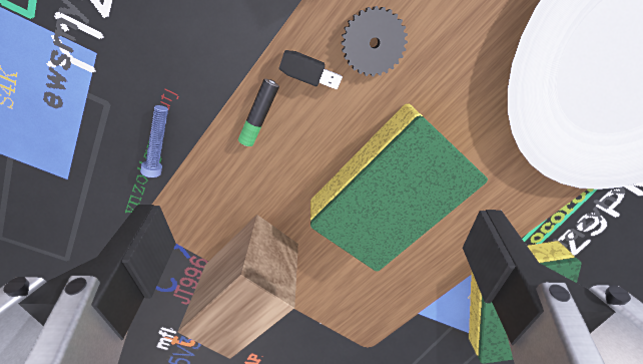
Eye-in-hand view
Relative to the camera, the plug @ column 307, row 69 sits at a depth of one hundred eighty millimetres.
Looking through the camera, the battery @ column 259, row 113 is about one hundred ninety-four millimetres away.
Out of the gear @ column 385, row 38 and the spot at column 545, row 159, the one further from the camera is the spot at column 545, row 159.
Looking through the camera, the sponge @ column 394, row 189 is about one hundred ninety-eight millimetres away.
